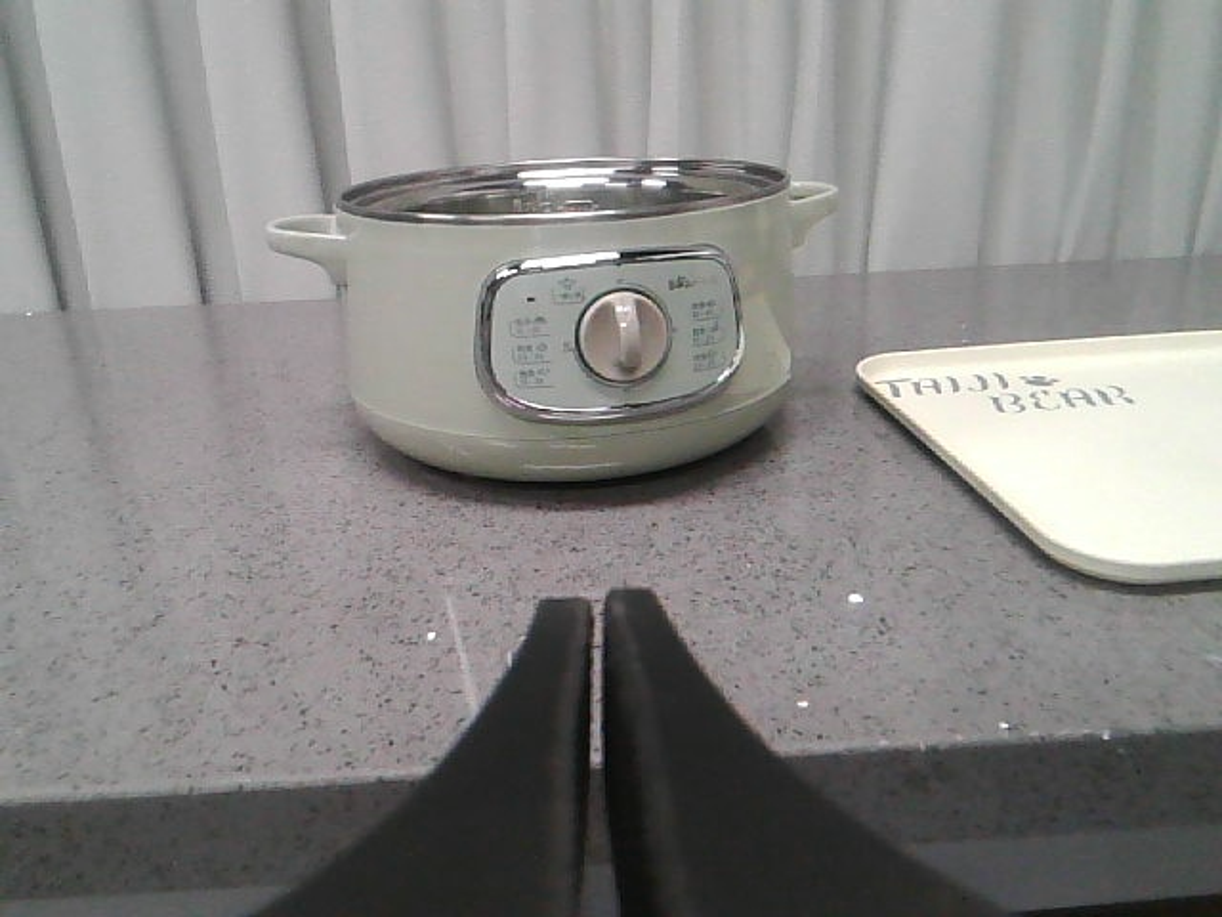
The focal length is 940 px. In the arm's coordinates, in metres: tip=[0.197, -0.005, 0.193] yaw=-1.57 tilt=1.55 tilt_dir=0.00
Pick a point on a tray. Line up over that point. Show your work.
Tray: at (1089, 438)
Where the gripper would land: below the picture
Gap right in the picture ~ 0.251 m
Gap up in the picture ~ 0.330 m
Picture right, in the arm's axes = (cos(yaw), sin(yaw)) = (cos(-1.57), sin(-1.57)) = (0.001, -1.000)
Picture up, in the arm's axes = (-sin(yaw), cos(yaw)) = (1.000, 0.001)
Move = gap right * picture right + gap up * picture up = 0.251 * (0.001, -1.000) + 0.330 * (1.000, 0.001) = (0.330, -0.251) m
Target = tip + move = (0.197, -0.005) + (0.330, -0.251) = (0.527, -0.256) m
Distance to move = sqrt(0.330**2 + (-0.251)**2) = 0.415 m
Lined up to begin with (within 0.02 m)? 0.415 >= 0.02, so no
